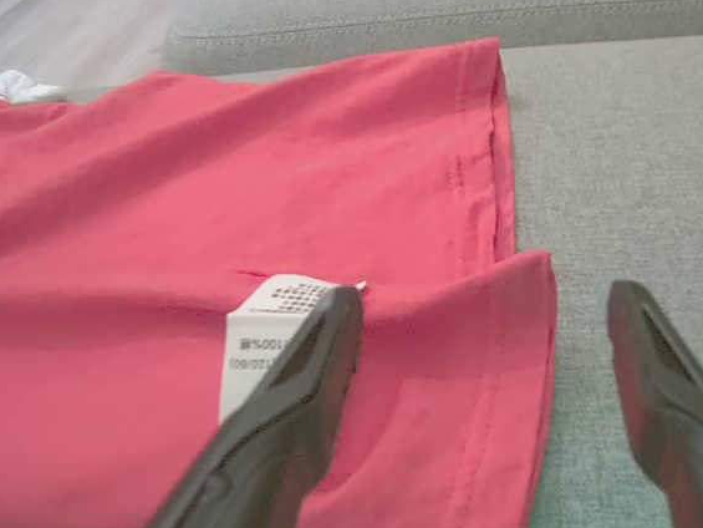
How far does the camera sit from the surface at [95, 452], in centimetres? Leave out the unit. 17.0
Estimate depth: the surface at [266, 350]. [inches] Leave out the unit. 6.3
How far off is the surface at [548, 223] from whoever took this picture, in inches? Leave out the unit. 8.1
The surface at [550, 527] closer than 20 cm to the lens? yes
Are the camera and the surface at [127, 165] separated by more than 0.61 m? no
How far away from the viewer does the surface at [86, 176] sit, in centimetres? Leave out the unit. 26.0
